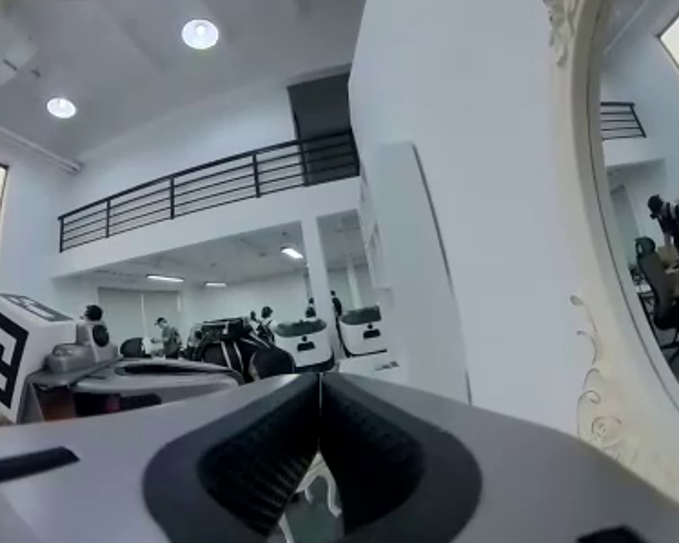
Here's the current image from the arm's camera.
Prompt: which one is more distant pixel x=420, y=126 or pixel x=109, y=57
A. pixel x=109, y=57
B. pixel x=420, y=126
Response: A

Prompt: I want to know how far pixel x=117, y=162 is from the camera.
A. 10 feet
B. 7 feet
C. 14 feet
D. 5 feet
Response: C

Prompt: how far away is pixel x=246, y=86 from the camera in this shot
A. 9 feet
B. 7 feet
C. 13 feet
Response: C

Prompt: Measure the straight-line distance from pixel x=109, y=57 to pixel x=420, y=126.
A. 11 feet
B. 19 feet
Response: B

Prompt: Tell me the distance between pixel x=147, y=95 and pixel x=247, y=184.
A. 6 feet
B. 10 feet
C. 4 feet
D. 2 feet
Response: B

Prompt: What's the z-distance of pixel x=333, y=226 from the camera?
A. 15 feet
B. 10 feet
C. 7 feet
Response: A

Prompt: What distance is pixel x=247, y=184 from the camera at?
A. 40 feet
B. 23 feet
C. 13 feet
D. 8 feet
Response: C

